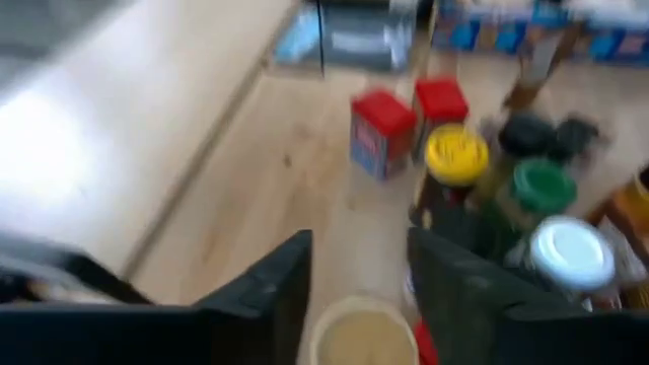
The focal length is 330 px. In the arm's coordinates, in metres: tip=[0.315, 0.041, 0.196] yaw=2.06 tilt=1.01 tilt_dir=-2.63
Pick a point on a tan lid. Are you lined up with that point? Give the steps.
Tan lid: at (362, 336)
Going straight down, the gripper lands at: (350, 323)
Offset right in the image ≈ 0.007 m
Offset up in the image ≈ -0.007 m
Image right, in the arm's axes = (cos(yaw), sin(yaw)) = (cos(2.06), sin(2.06)) = (-0.470, 0.883)
Image up, in the arm's axes = (-sin(yaw), cos(yaw)) = (-0.883, -0.470)
Move = offset right × image right + offset up × image up = 0.007 × (-0.470, 0.883) + (-0.007) × (-0.883, -0.470) = (0.003, 0.009) m
Target = tip + move = (0.315, 0.041) + (0.003, 0.009) = (0.318, 0.050) m
Length of the move = √(0.003² + 0.009²) = 0.009 m
Lined up (within 0.02 m)? 0.009 < 0.02, so yes
